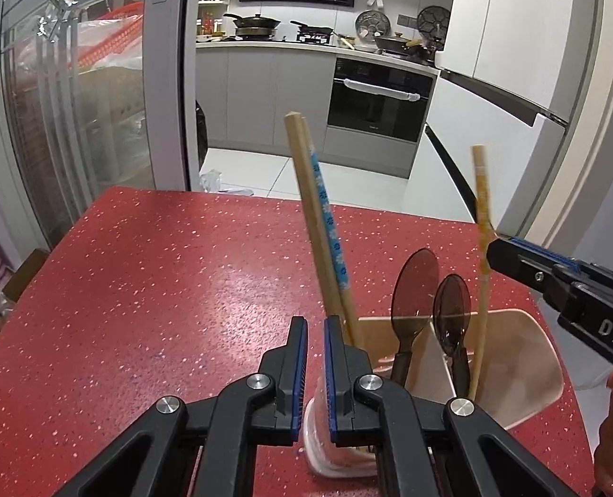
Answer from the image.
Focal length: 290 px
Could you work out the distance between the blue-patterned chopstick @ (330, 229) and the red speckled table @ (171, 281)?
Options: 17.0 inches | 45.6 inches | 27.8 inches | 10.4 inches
10.4 inches
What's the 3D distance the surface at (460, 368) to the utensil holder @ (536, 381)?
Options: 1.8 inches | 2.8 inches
2.8 inches
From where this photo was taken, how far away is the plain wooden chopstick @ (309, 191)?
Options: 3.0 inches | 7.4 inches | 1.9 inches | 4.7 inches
4.7 inches
